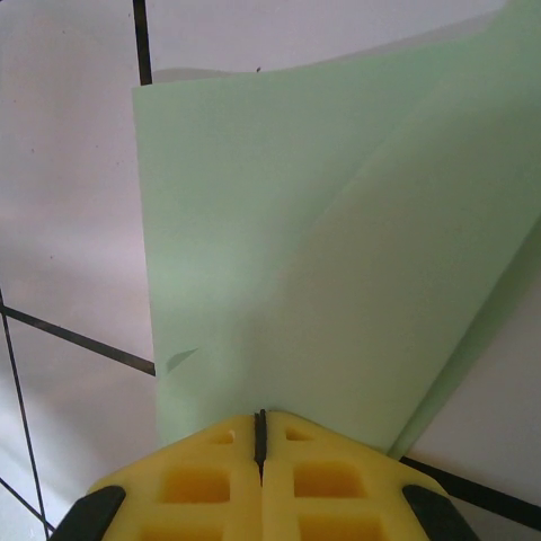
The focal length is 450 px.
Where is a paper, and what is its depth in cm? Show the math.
Position in the image: (338, 211)
Edges: (373, 58), (400, 433)
Apparent span = √((400 − 373)² + (433 − 58)²) = 376 px
Real span ≈ 6.0 cm
Depth = focal length × real span ÷ apparent span = 450 × 6.0 ÷ 376 = 7.2 cm
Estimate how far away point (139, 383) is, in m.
0.12
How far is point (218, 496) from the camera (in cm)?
7.2
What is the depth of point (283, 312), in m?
0.08
